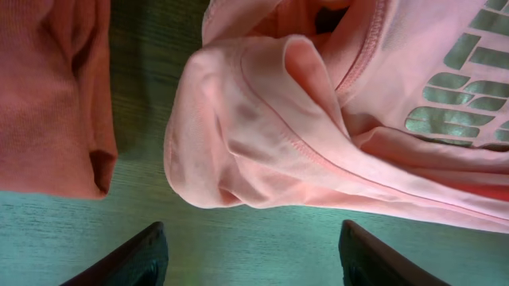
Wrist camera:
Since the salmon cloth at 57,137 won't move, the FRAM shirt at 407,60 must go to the left in the image to meet it.
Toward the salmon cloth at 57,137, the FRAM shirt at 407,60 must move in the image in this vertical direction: down.
